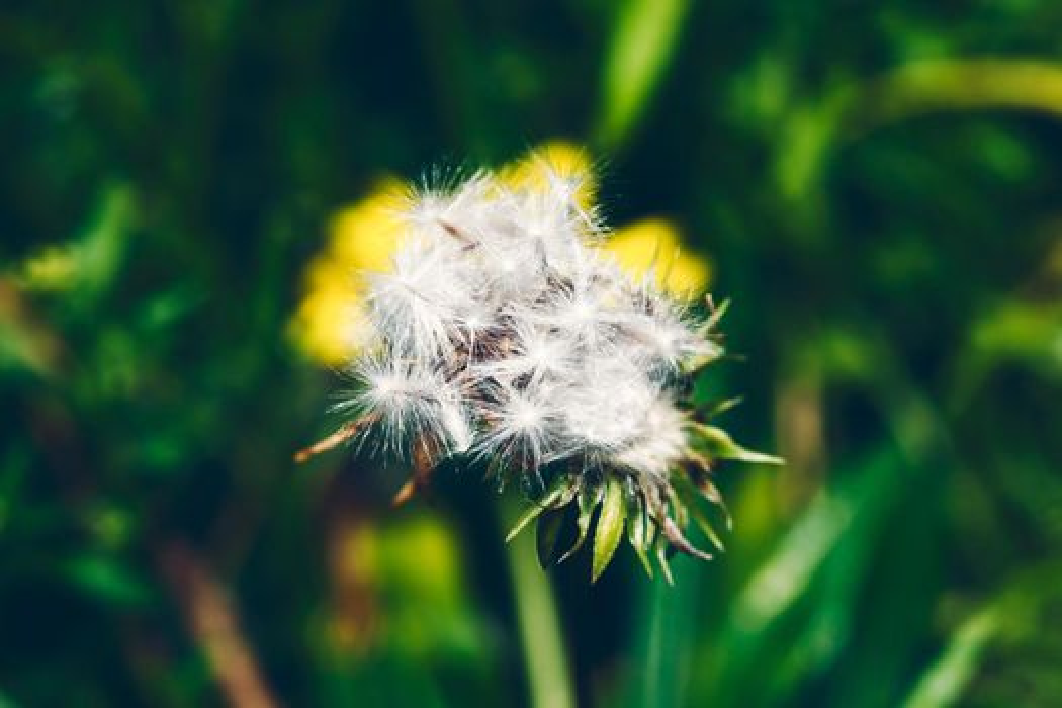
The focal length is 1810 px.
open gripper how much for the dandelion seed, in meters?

Maybe 0.03 m.

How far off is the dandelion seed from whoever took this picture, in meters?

Somewhere near 0.14 m.

